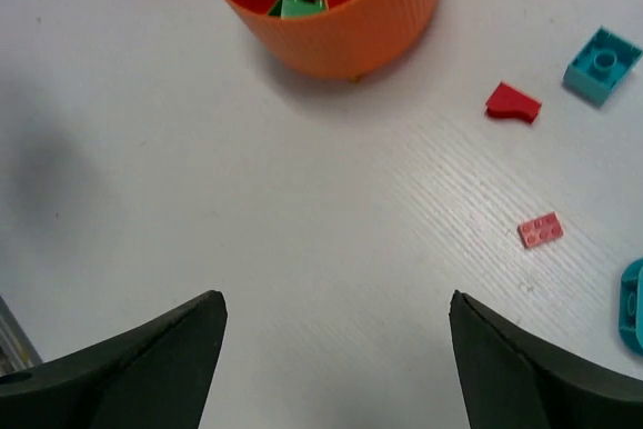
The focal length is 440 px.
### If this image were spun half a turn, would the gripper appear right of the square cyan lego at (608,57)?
yes

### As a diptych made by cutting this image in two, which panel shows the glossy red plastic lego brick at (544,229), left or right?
right

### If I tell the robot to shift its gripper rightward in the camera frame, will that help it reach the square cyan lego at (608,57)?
yes

